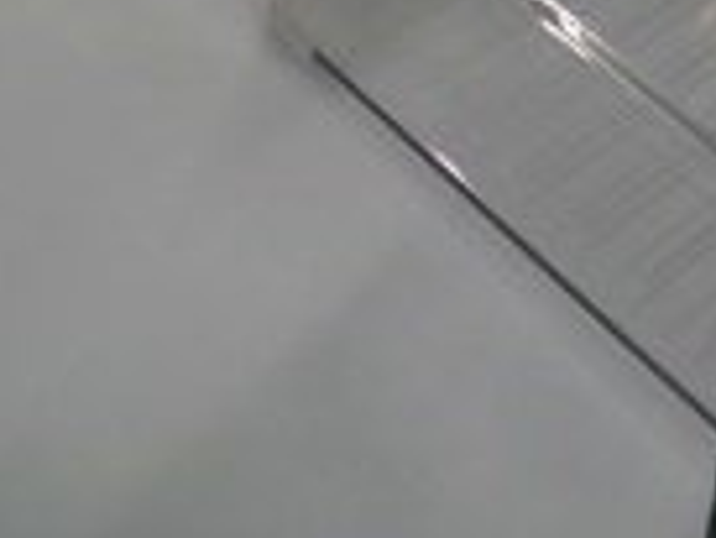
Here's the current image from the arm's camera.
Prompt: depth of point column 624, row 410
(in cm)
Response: 16.1 centimeters

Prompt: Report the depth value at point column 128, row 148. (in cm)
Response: 16.1 centimeters

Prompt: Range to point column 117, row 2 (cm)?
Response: 17.4 centimeters

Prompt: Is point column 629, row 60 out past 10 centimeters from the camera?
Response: yes

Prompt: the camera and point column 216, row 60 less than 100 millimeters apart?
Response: no

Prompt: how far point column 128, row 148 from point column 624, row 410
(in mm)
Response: 76 millimeters

